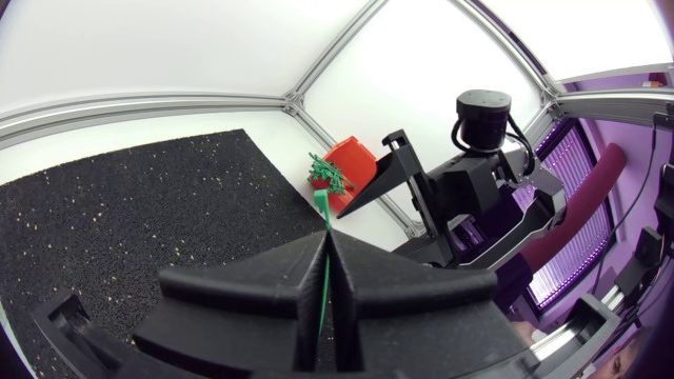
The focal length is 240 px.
| the point at (471,15) or the point at (152,294) farther away | the point at (471,15) |
| distance camera to the point at (144,173) | 11.2 inches |
| the point at (240,185) distance from viewpoint | 16.6 inches |
| camera depth of the point at (215,251) | 11.5 inches |
| closer one (the point at (504,18), the point at (478,183)) | the point at (478,183) |
